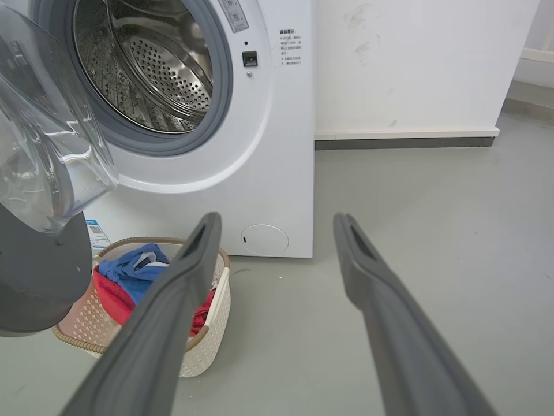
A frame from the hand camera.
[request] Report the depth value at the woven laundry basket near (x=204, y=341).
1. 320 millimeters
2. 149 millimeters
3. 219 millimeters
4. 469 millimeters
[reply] 4
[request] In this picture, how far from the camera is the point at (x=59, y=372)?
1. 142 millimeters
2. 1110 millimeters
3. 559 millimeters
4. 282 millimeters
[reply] 3
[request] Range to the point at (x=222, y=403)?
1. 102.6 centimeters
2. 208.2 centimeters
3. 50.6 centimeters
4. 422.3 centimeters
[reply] 3
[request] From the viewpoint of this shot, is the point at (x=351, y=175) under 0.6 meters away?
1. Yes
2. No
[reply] 2
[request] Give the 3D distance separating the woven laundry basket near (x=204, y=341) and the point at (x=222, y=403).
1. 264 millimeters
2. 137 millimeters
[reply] 2
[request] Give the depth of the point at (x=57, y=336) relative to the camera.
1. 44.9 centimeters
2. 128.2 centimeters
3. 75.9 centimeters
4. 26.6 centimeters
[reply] 1
